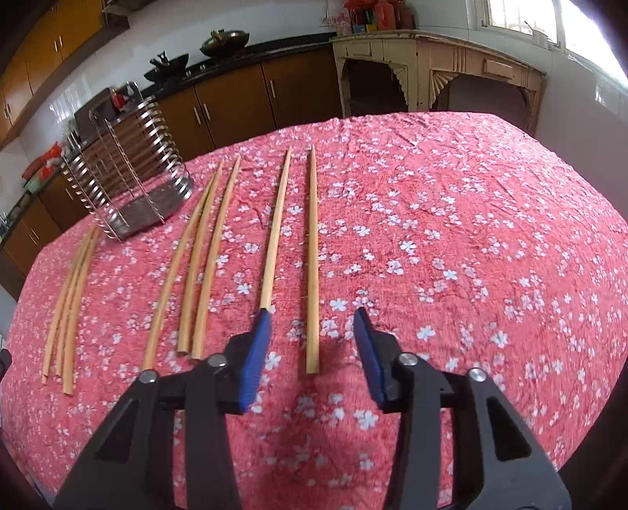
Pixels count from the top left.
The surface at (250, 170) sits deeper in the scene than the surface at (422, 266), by 0.12 m.
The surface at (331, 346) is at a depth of 0.13 m.
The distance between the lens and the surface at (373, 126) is 0.32 m.
